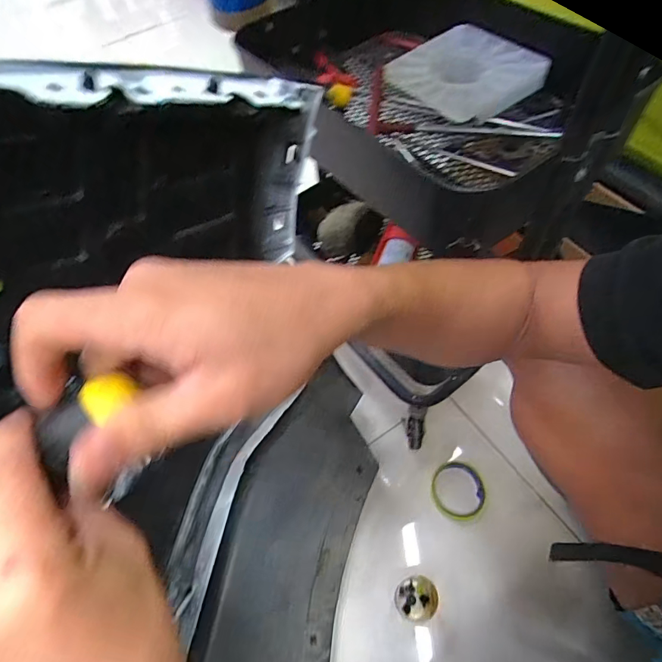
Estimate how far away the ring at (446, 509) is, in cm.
70.6
